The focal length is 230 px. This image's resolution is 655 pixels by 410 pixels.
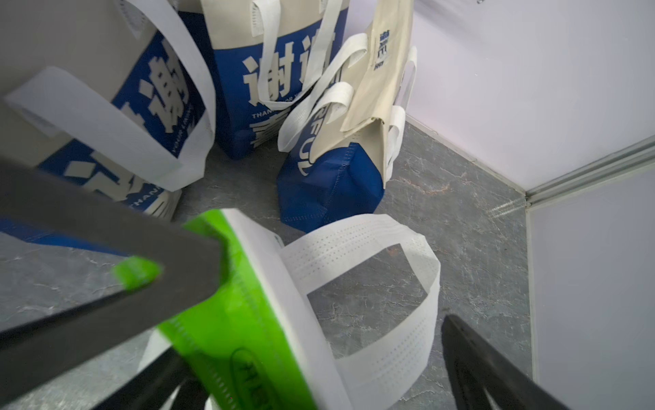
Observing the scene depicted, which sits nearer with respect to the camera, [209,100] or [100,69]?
[100,69]

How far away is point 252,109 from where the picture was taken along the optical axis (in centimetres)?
29.4

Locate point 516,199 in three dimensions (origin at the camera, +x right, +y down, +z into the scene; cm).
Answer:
(46.6, 0.0, 57.0)

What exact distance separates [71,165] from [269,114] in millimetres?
208

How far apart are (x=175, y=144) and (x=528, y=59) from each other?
567 mm

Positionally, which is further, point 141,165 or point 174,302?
point 141,165

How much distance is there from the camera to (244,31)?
215 millimetres

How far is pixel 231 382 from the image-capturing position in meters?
0.069

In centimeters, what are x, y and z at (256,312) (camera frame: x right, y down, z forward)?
(-2.3, 3.3, 7.1)

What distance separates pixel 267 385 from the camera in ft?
0.226

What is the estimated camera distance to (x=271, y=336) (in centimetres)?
7.0

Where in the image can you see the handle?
[354, 239]

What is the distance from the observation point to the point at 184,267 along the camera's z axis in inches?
2.43

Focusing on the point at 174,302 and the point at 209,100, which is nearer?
the point at 174,302

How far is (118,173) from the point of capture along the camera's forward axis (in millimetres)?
188

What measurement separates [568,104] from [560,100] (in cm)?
1.6

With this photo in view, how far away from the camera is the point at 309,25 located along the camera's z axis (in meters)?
0.263

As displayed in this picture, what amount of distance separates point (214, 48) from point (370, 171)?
18.3 centimetres
